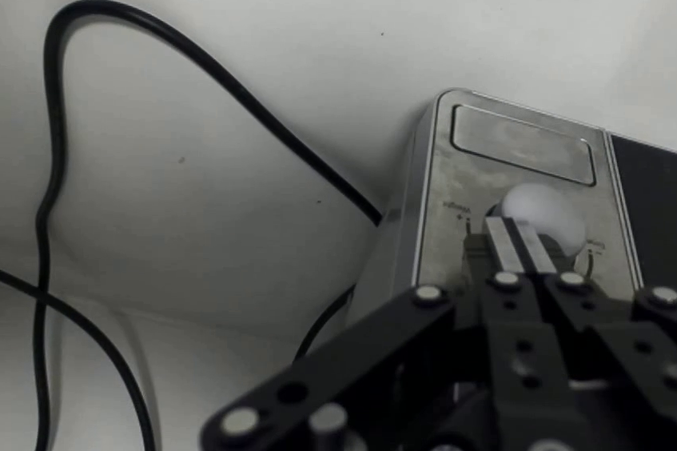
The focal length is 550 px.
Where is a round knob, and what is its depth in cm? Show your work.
Position in the image: (533, 203)
Opposite edges: (509, 191), (586, 237)
Span in the image = sqrt((586 - 509)^2 + (237 - 191)^2) = 90 px
Actual span: about 2.9 cm
Distance from the camera = focal length * actual span / span in the image = 550 * 2.9 / 90 = 17.7 cm
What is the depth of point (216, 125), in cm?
28.8
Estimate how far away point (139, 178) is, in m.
0.33
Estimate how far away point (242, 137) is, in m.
0.29
